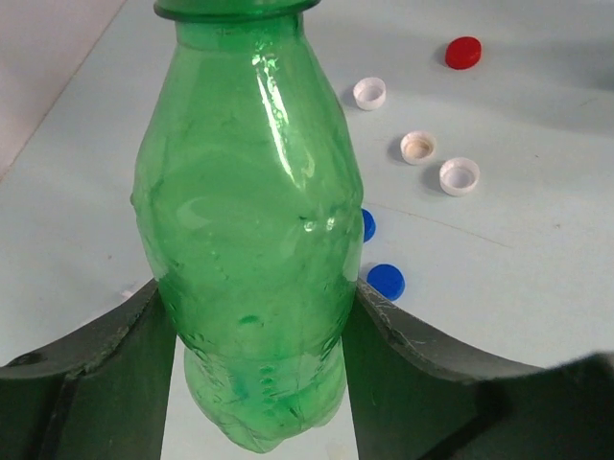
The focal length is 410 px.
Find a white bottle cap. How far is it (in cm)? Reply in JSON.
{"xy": [460, 172], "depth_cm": 35.6}
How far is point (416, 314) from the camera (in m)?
0.33
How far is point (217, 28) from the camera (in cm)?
7.9
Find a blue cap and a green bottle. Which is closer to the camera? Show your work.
Blue cap: pixel (387, 280), depth ≈ 33.8 cm
Green bottle: pixel (247, 195), depth ≈ 8.5 cm
Comparison: 8.5 < 33.8
Answer: green bottle
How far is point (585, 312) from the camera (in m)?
0.29
